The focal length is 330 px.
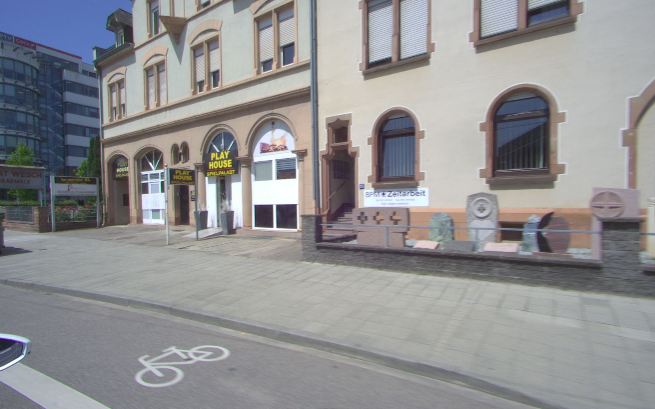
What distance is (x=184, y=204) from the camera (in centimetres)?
1622

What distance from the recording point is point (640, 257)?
14.7 ft

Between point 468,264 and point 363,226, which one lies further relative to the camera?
point 363,226

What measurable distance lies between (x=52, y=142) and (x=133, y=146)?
43608 millimetres

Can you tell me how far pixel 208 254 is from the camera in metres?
9.27

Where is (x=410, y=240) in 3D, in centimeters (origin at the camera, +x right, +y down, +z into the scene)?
(232, 80, 934)

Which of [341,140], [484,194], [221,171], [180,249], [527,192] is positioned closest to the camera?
[484,194]

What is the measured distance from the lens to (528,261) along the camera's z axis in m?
5.22

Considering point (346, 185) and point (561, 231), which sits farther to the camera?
point (346, 185)

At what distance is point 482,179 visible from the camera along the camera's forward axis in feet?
27.5

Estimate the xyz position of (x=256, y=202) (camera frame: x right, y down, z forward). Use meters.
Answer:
(-2.79, -0.29, 13.15)

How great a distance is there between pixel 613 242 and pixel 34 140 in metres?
59.9

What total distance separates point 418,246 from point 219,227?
10.00m

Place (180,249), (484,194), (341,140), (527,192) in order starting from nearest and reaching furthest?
(484,194) < (527,192) < (180,249) < (341,140)

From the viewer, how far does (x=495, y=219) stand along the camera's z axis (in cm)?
706

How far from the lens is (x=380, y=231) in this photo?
7.72 m

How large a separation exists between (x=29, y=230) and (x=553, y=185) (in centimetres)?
2435

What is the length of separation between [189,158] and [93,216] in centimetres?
894

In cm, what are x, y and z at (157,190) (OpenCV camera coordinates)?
(-892, -104, 1750)

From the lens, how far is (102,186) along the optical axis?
20288mm

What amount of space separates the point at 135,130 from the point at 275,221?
10834 mm

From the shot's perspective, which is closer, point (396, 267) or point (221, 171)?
point (396, 267)

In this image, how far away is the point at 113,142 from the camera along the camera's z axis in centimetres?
1939
